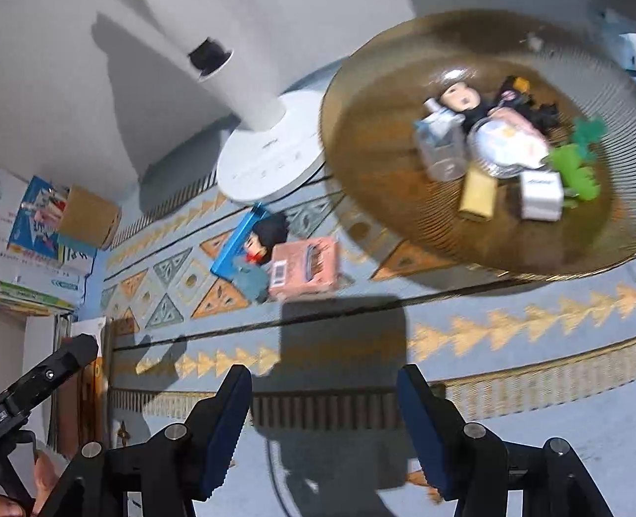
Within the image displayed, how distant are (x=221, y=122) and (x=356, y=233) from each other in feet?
0.977

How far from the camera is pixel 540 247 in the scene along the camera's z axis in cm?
17.5

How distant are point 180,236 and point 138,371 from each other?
0.185m

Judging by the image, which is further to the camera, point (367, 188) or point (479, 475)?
point (367, 188)

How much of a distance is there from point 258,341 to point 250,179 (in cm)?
16.7

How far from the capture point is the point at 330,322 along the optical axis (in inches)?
9.17

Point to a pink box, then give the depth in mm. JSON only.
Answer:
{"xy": [303, 268], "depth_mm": 237}

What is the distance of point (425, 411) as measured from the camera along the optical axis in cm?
8.1

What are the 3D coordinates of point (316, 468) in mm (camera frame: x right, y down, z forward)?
(-1, 158, 193)

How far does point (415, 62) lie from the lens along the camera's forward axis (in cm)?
24.5

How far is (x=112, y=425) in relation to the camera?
330 mm

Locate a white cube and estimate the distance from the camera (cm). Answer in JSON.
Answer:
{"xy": [540, 197], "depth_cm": 16.3}

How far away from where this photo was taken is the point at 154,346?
1.072ft

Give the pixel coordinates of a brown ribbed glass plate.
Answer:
[367, 105]

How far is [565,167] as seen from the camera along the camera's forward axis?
0.519ft

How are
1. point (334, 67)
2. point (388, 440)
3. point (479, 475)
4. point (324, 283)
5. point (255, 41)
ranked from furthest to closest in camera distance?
point (334, 67) → point (255, 41) → point (324, 283) → point (388, 440) → point (479, 475)

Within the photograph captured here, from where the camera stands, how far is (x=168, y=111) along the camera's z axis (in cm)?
37.0

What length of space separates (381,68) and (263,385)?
303 millimetres

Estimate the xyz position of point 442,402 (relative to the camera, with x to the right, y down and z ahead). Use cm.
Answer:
(4.0, 4.5, 8.4)

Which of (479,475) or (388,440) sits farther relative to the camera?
(388,440)
